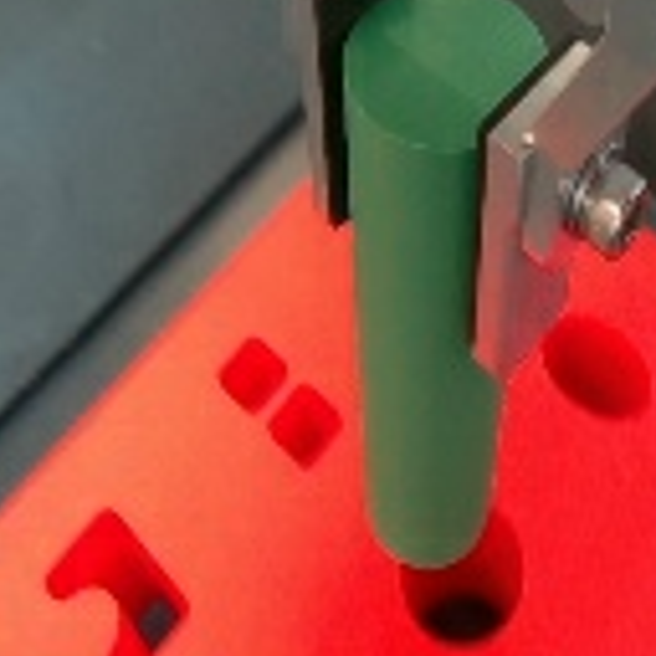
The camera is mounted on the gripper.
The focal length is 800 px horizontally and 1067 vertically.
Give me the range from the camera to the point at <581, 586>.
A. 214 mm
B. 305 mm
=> A
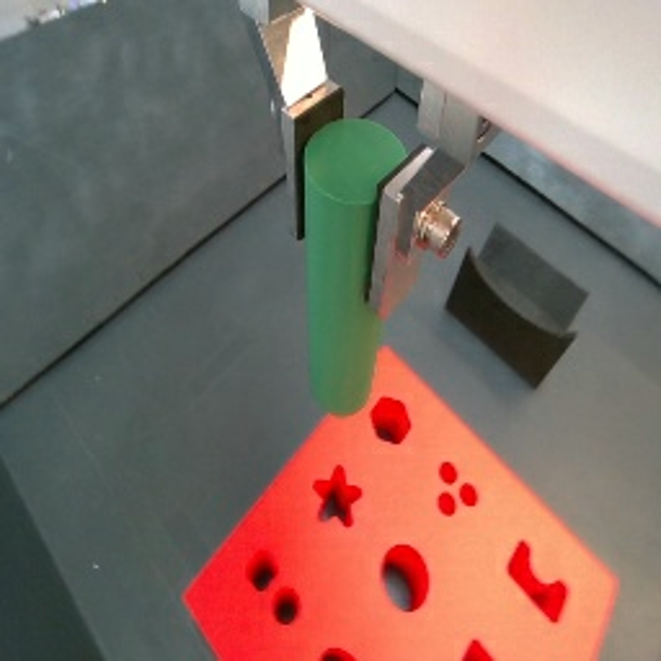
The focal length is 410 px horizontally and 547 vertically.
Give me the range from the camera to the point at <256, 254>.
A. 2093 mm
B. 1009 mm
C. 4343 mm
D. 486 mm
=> D
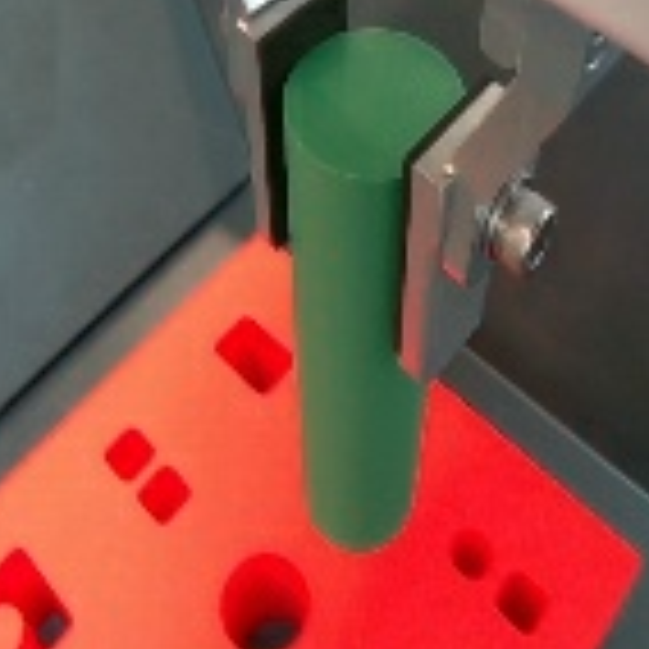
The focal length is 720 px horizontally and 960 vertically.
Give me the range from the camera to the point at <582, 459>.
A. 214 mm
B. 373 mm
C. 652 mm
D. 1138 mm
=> B
